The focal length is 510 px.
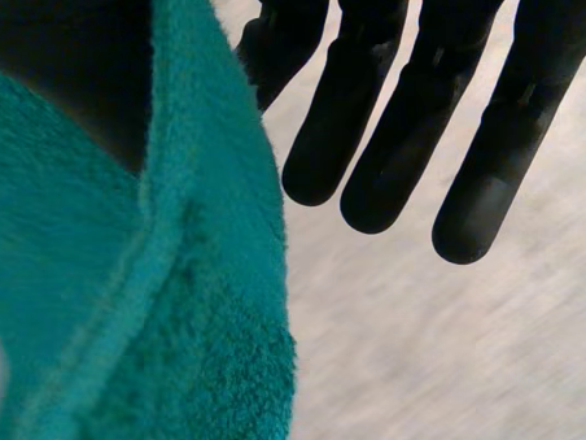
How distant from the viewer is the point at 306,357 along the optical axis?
550 millimetres

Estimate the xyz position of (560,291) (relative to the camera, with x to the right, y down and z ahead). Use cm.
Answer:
(30.4, 8.1, 56.6)

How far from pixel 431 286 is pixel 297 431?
0.216 metres

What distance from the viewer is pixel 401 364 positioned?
1.809ft

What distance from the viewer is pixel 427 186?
581 mm

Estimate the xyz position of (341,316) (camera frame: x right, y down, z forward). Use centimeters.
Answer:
(5.4, 10.6, 55.8)

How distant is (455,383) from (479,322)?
72 millimetres

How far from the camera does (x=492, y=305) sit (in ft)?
1.846

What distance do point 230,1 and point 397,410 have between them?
0.502 metres

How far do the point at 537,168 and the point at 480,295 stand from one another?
16.3 cm

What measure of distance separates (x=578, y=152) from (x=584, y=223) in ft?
0.277

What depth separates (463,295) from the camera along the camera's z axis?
0.564 m

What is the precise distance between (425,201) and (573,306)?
0.675 ft

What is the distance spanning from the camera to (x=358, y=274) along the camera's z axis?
565 millimetres

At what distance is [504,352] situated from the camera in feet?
1.821

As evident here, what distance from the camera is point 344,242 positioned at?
0.570 meters

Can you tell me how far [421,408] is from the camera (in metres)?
0.544

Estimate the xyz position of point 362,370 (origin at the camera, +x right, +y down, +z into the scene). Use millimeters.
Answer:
(76, 165, 549)
